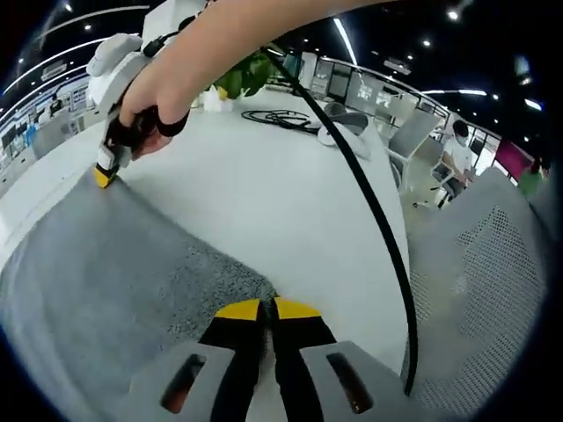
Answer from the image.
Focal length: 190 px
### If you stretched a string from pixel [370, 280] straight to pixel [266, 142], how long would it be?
31.1 cm

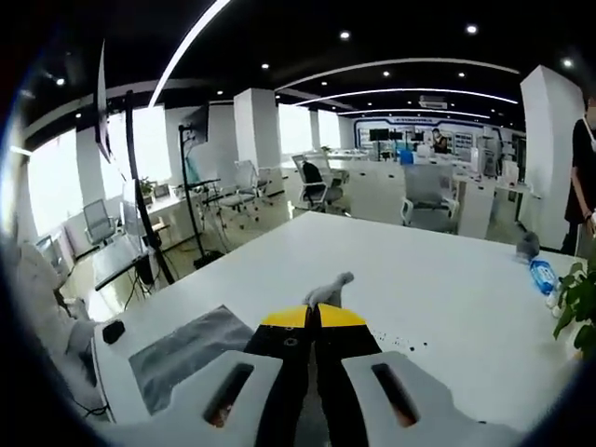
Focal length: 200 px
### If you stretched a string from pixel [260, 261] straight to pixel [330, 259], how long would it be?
24.2 cm

